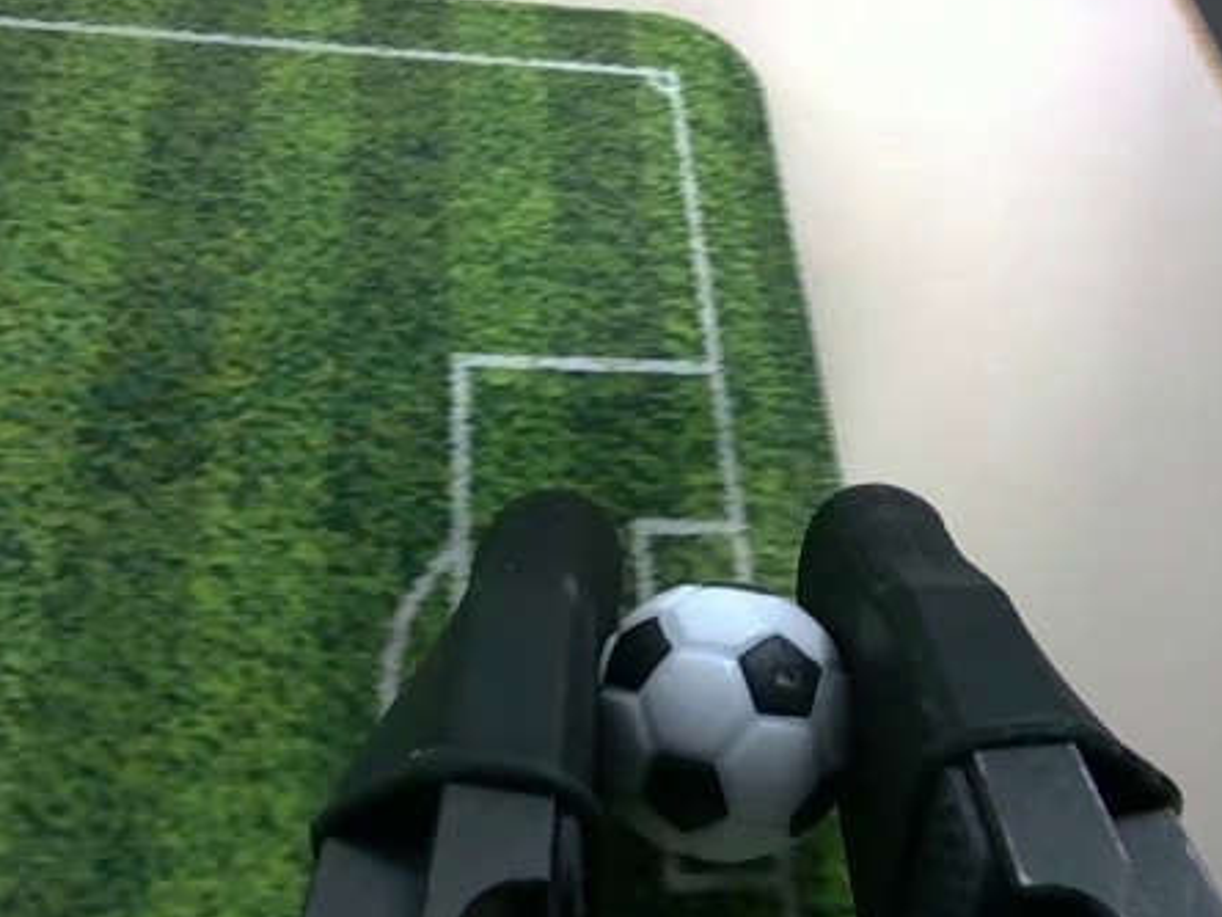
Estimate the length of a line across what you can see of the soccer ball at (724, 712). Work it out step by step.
Physical size: about 2.1 cm
Endpoints: (720, 863), (728, 588)
Apparent size = sqrt((728 - 720)^2 + (863 - 588)^2) = 275 px
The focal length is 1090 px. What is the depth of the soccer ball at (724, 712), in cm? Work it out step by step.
Depth = focal length * physical size / apparent size = 1090 * 2.1 / 275 = 8.3 cm
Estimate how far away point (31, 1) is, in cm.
13.6
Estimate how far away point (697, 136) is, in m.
0.142
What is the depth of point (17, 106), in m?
0.127
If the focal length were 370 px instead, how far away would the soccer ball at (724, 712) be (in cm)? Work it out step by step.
Depth = focal length * physical size / apparent size = 370 * 2.1 / 275 = 2.8 cm
